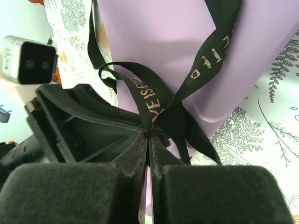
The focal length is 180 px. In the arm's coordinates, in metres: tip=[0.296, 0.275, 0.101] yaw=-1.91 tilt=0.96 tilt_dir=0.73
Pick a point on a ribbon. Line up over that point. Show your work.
Ribbon: pixel (145, 100)
Going straight down, the gripper lands at: (167, 126)
Offset right in the picture ≈ -0.020 m
Offset up in the picture ≈ 0.021 m
Picture right, in the arm's axes = (cos(yaw), sin(yaw)) = (cos(-1.91), sin(-1.91)) = (-0.333, -0.943)
Picture up, in the arm's axes = (-sin(yaw), cos(yaw)) = (0.943, -0.333)
Move = offset right * picture right + offset up * picture up = -0.020 * (-0.333, -0.943) + 0.021 * (0.943, -0.333) = (0.026, 0.012) m
New position = tip + move = (0.296, 0.275) + (0.026, 0.012) = (0.322, 0.287) m
Distance to move = sqrt(0.026^2 + 0.012^2) = 0.029 m
Lined up before moving (within 0.02 m)? 0.029 >= 0.02, so no
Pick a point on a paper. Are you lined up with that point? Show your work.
Paper: pixel (154, 38)
Going straight down, the gripper lands at: (167, 126)
Offset right in the picture ≈ -0.087 m
Offset up in the picture ≈ 0.065 m
Picture right, in the arm's axes = (cos(yaw), sin(yaw)) = (cos(-1.91), sin(-1.91)) = (-0.333, -0.943)
Picture up, in the arm's axes = (-sin(yaw), cos(yaw)) = (0.943, -0.333)
Move = offset right * picture right + offset up * picture up = -0.087 * (-0.333, -0.943) + 0.065 * (0.943, -0.333) = (0.090, 0.060) m
New position = tip + move = (0.296, 0.275) + (0.090, 0.060) = (0.386, 0.335) m
Distance to move = sqrt(0.090^2 + 0.060^2) = 0.108 m
Lined up (within 0.02 m)? 0.108 >= 0.02, so no
